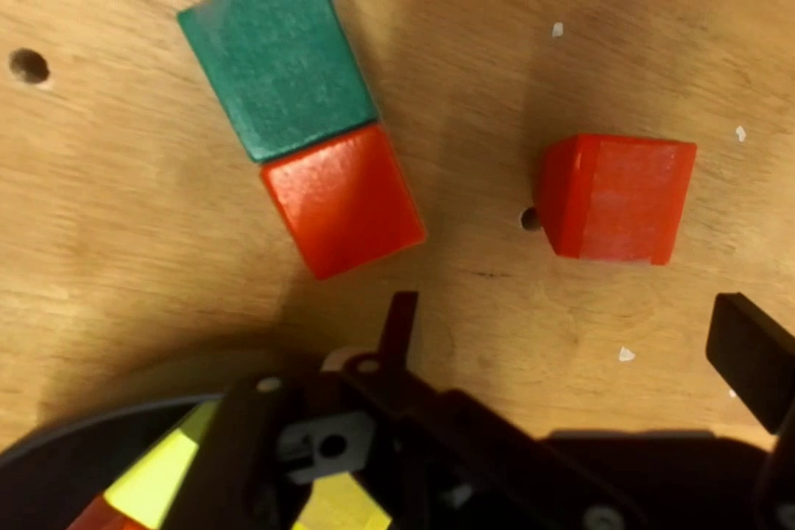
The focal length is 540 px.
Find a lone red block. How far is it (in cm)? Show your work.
Location: (634, 199)
Edges: (607, 260), (619, 135)
Apparent size = √((619 − 607)² + (260 − 135)²) = 126 px
Physical size ≈ 3.7 cm
Depth = focal length × physical size / apparent size = 540 × 3.7 / 126 = 15.9 cm
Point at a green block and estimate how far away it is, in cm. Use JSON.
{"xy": [283, 77], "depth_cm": 14.1}
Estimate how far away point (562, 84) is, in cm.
18.5
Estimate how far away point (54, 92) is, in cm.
15.5
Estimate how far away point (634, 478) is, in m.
0.085
